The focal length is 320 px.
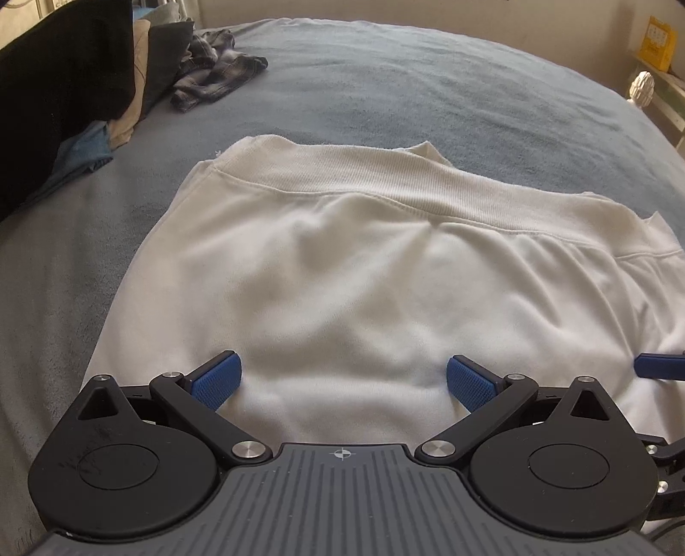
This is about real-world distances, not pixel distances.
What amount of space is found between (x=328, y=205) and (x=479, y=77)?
1.362ft

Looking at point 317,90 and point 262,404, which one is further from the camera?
point 317,90

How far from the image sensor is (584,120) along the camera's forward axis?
0.366 metres

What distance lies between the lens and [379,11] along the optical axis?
3.428ft

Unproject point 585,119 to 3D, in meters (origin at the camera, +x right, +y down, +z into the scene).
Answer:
(0.408, -0.263, 0.370)

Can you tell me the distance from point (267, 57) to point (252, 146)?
0.328 metres

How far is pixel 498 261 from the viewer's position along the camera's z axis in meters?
0.182

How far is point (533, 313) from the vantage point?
160 millimetres

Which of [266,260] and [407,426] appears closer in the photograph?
[407,426]

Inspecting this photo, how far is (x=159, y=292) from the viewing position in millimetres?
159

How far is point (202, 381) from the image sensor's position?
97 millimetres

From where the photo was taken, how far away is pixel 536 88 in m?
0.414

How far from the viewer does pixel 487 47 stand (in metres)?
0.545

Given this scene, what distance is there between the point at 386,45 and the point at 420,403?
58.6 centimetres

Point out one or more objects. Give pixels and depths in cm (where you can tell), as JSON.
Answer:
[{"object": "yellow box", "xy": [657, 42]}, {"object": "plaid garment", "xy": [214, 68], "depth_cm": 36.3}, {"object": "grey-blue bed cover", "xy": [406, 85], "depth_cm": 35.2}]

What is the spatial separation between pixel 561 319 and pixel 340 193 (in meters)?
0.164

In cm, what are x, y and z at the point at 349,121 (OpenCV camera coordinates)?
(0.5, -15.4, 29.0)

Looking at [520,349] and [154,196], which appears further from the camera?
[154,196]
